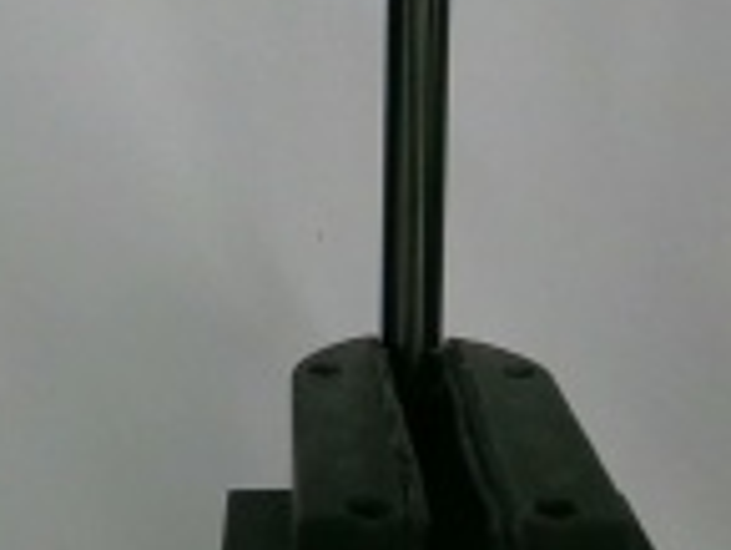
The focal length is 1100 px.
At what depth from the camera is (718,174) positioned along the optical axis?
0.522 ft

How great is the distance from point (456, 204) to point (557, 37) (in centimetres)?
2.8

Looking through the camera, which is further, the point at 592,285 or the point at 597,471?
the point at 592,285

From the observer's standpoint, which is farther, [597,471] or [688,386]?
[688,386]

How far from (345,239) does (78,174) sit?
0.132ft

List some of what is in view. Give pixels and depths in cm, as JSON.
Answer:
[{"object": "stick", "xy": [410, 63], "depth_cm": 8.5}]

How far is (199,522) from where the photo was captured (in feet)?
0.509

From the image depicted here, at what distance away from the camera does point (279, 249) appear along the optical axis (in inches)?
6.24

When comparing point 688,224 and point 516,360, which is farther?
point 688,224

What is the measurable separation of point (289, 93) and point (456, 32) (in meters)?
0.025

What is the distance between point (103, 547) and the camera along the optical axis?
155 millimetres

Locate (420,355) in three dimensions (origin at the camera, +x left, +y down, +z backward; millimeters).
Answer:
(-5, 7, -93)

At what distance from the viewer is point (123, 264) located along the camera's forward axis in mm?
158

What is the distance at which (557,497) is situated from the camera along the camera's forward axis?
0.076 meters

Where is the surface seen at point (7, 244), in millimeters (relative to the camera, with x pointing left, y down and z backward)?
(52, -4, -159)

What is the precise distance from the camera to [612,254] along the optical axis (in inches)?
6.23

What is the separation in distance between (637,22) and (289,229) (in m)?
0.058

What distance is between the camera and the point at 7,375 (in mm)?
157
